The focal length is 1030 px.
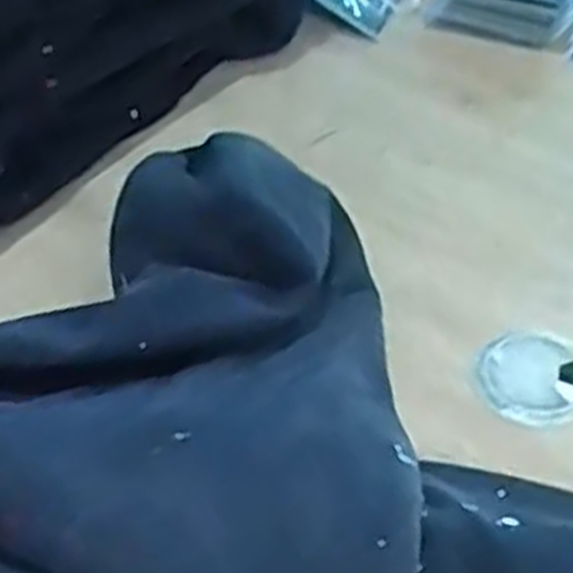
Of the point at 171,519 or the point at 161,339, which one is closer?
the point at 171,519

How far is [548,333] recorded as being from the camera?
0.580 meters

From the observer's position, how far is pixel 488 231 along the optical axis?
628 millimetres

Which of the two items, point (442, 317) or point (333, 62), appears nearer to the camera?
point (442, 317)

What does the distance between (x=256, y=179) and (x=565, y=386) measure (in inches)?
7.88

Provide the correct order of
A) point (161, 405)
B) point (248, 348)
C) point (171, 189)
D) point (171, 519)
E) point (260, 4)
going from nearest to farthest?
point (171, 519) → point (161, 405) → point (248, 348) → point (171, 189) → point (260, 4)

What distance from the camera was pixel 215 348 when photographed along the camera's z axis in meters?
0.507

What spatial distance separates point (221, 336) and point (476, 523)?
6.51 inches

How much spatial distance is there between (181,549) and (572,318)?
0.309 metres

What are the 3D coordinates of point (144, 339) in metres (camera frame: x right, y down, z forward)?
(-0.068, 0.025, 0.494)

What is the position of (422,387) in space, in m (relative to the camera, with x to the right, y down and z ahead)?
(0.073, 0.054, 0.551)

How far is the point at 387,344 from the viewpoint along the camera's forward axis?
57.1 centimetres

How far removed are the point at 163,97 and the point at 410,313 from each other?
0.248 metres

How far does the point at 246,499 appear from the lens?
1.276 ft

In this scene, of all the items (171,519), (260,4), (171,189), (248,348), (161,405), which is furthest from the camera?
(260,4)

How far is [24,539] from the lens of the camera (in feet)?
1.206

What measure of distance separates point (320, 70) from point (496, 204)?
0.203 meters

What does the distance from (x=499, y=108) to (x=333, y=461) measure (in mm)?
380

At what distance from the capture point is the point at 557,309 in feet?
1.941

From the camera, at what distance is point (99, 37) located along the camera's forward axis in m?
0.637

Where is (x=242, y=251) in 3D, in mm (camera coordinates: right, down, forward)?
(-24, -19, 562)

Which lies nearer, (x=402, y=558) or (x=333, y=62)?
(x=402, y=558)

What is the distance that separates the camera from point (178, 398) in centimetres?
46.4
